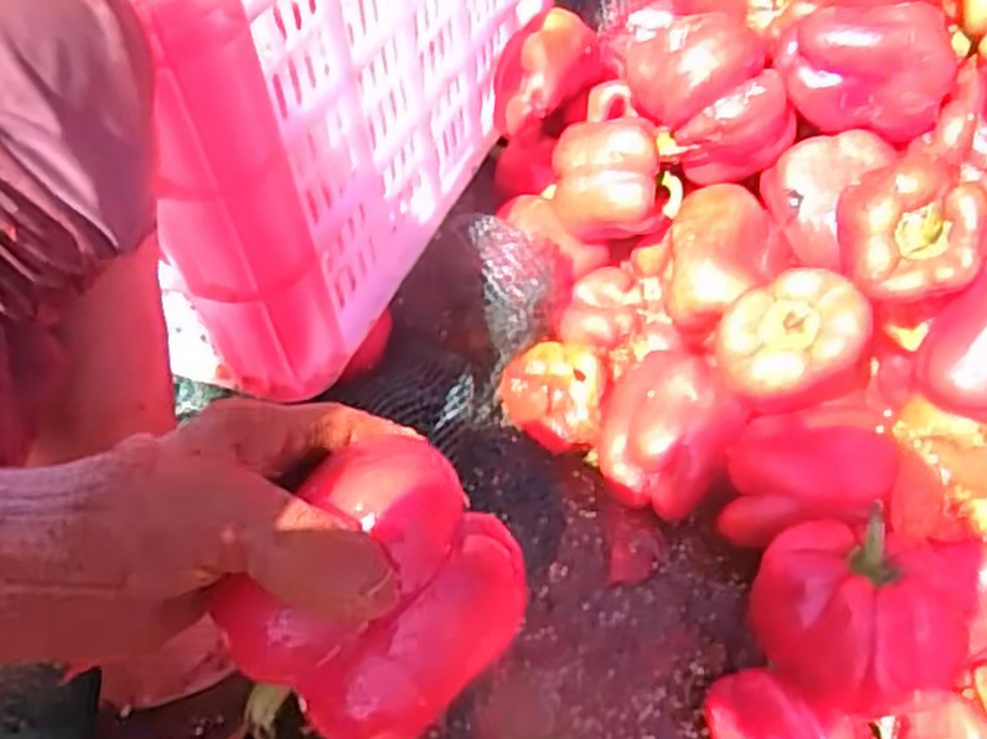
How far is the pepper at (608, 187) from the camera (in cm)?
68.6
